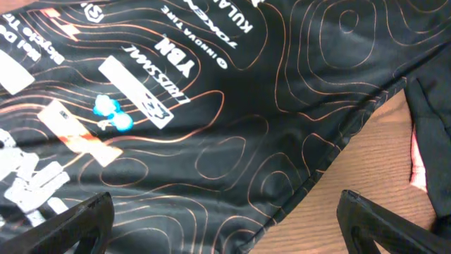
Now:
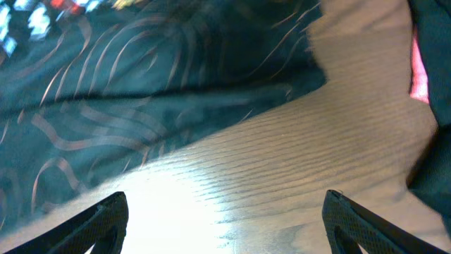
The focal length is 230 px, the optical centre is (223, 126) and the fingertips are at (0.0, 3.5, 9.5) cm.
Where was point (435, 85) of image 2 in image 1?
[432, 178]
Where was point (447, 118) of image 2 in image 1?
[443, 209]
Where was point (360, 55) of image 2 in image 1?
[367, 142]
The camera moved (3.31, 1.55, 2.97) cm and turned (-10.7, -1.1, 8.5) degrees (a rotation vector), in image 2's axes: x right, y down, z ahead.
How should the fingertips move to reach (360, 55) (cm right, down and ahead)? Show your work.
In image 1: (367, 142)
Lens distortion: small
Without the rotation = (367, 142) rotated by (10.7, 1.1, -8.5) degrees = (373, 77)
Disparity in y = 77 - 55 = 22 px
Pixels from centre = 77 - 126 = -49 px
Depth = (focal length * move down - pixels from centre * move ahead) / disparity = (230 * 1.55 - (-49) * 2.97) / 22 = (356.5 - (-145.53)) / 22 = 502.03 / 22 = 22.8 cm
Right of the camera: about 13.8 cm
Down from the camera: about -7.1 cm
From the fingertips = (right, down, depth) - fingertips = (13.8, -7.1, 22.8) - (0.0, 3.5, 9.5) = (13.8, -10.6, 13.3) cm
Would closing now pinch that exact spot? no
